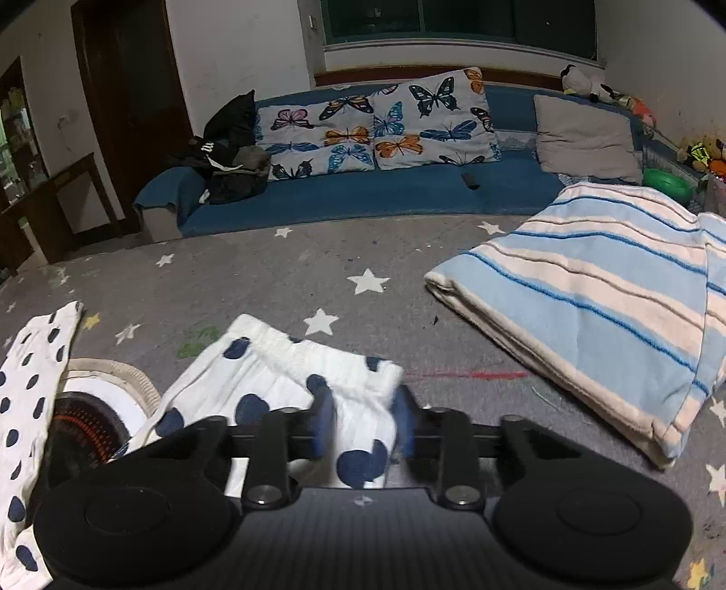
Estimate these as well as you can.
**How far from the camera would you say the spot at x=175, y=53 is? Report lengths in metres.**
About 1.334 m.

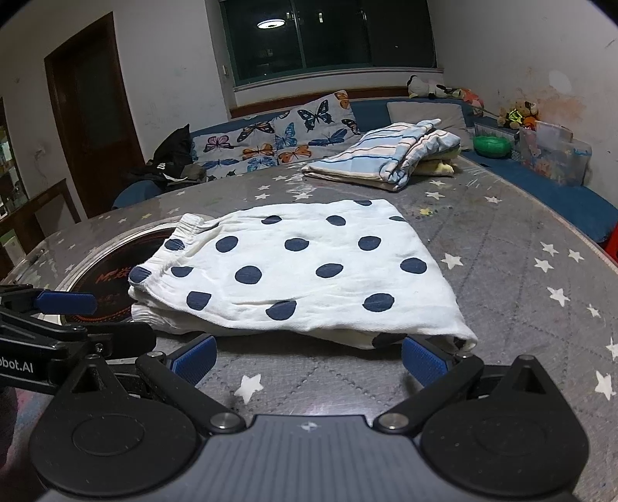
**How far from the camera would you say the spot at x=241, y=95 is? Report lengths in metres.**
About 2.264 m.

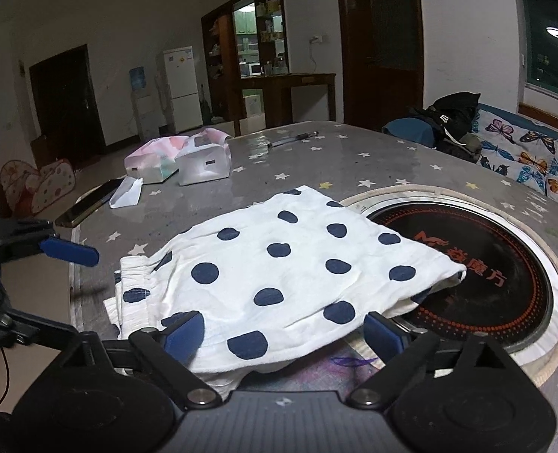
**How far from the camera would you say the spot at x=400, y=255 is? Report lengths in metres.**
About 0.212 m.

